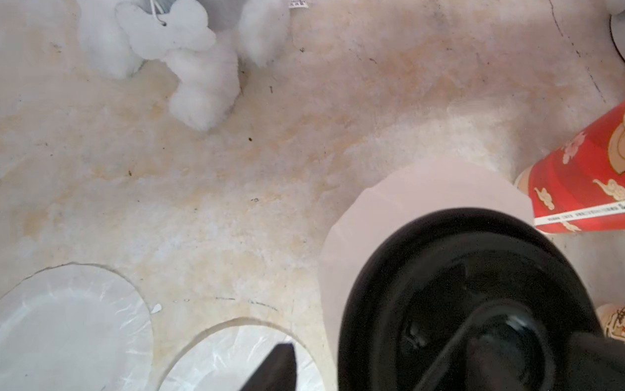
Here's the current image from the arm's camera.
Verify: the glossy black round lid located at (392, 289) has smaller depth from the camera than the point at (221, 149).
yep

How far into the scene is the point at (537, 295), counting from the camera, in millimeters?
91 mm

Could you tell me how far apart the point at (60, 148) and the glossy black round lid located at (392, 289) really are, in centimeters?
31.4 cm

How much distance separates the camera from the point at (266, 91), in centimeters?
31.4 cm

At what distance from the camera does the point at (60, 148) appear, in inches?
12.3 in

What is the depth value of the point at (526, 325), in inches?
3.4 in

